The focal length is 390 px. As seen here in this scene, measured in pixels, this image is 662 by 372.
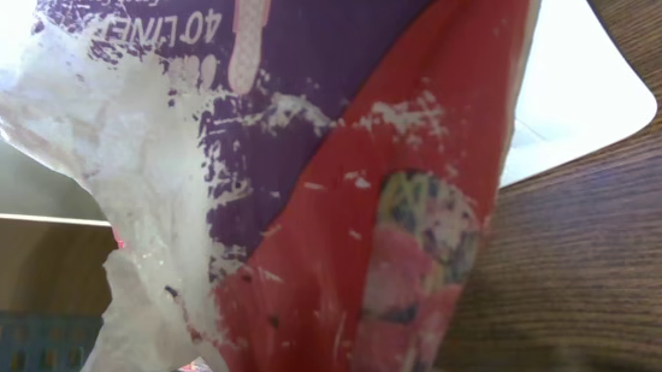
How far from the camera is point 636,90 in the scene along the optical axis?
13.1cm

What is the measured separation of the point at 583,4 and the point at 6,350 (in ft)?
1.554

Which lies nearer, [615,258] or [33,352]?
[615,258]

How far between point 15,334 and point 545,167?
450 mm

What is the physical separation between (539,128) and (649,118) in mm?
37

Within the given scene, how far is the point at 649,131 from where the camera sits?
0.151 metres

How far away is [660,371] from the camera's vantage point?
0.140m

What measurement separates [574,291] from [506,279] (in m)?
0.028

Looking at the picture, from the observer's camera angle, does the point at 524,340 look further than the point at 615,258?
Yes

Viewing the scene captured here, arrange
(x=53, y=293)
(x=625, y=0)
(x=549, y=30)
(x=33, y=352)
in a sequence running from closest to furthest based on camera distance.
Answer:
(x=549, y=30), (x=625, y=0), (x=33, y=352), (x=53, y=293)

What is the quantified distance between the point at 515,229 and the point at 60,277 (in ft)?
2.490

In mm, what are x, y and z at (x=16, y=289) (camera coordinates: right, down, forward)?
(-524, 173, 625)

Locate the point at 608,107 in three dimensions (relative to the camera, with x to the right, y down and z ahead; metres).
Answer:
(0.095, -0.027, 0.137)

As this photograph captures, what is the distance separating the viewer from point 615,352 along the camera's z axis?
5.90 inches

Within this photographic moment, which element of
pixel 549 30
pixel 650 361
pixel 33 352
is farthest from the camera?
pixel 33 352

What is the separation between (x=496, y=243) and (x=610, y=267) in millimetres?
46

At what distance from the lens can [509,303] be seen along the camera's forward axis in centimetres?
18.2

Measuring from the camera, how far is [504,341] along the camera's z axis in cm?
18.1

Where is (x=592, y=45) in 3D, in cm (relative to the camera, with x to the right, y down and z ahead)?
(7.8, -4.2, 11.8)

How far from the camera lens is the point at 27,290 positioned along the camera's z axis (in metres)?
0.633

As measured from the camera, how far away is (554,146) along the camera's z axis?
0.156m

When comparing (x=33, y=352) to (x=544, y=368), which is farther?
(x=33, y=352)

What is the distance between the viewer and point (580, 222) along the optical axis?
16.4 cm
